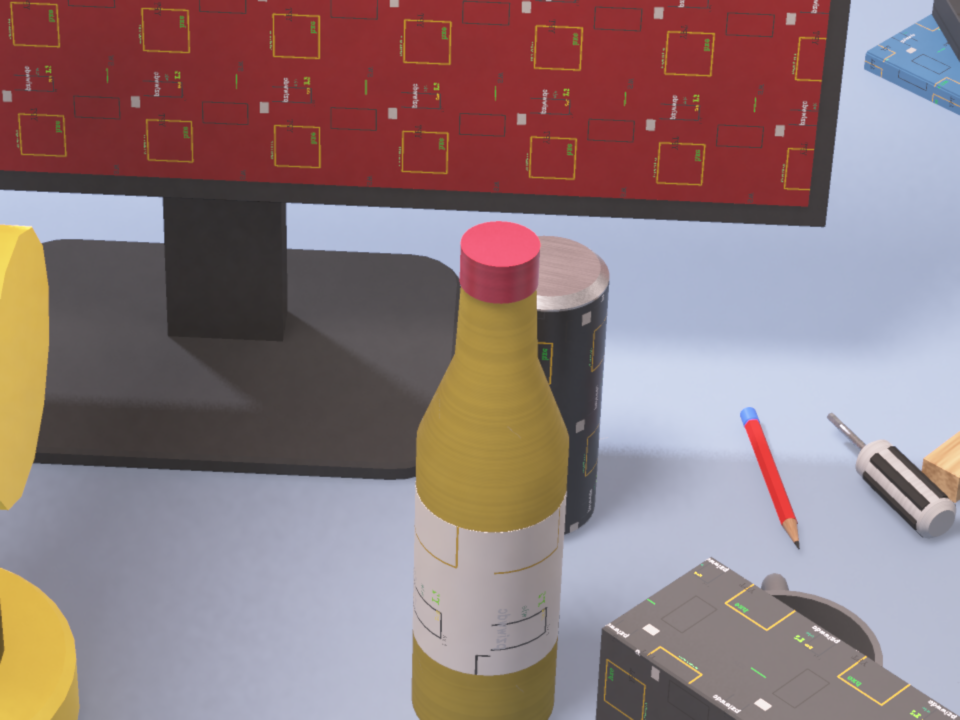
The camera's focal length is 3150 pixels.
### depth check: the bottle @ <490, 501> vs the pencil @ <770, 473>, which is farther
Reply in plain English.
The pencil is further away.

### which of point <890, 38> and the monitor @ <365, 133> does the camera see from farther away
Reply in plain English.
Looks like point <890, 38>.

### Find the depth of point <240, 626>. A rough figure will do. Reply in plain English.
Roughly 4 ft from the viewpoint.

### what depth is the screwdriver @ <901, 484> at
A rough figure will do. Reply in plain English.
Estimated at 5 ft.

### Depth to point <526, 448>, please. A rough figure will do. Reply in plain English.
It's 4 ft away.

